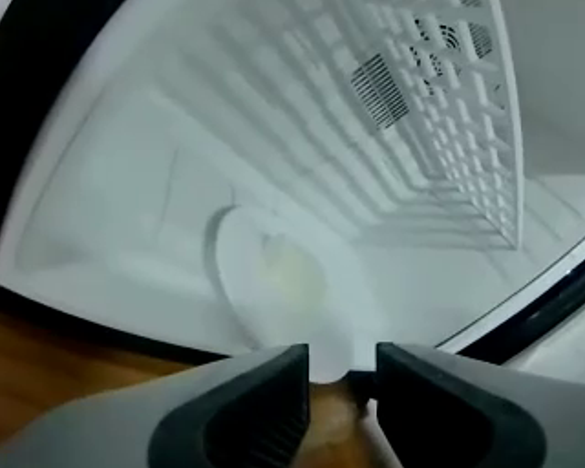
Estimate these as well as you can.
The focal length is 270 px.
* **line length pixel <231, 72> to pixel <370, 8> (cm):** 14.6
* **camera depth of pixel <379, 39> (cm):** 23.7
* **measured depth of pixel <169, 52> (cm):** 21.9
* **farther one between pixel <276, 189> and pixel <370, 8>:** pixel <276, 189>
